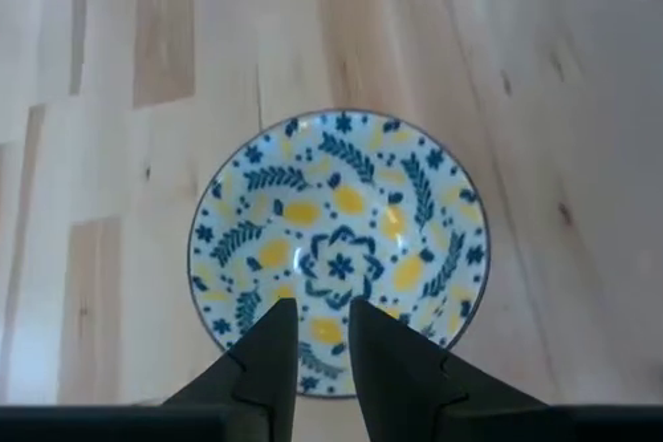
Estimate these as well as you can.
Q1. What's the camera depth reading for the lemon-patterned bowl at pixel (x=340, y=218)?
A1. 22.0 cm

Q2. Is my end effector aligned on the lemon-patterned bowl at pixel (x=340, y=218) inside 0.94 cm?
A2. No

